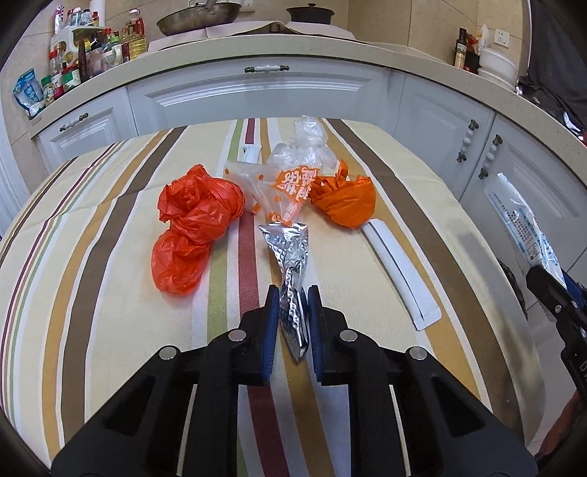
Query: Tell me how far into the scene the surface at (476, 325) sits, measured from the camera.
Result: Close to 11 centimeters.
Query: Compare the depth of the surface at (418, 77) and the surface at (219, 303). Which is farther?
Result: My answer is the surface at (418, 77).
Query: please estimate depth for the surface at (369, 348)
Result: I'd say 7 centimeters.
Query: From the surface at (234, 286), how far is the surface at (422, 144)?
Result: 66 centimeters
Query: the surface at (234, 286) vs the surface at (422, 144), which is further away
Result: The surface at (422, 144) is farther.
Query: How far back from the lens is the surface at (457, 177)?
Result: Maybe 46 centimeters.
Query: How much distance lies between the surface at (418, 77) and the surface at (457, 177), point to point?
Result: About 31 centimeters, straight-line.
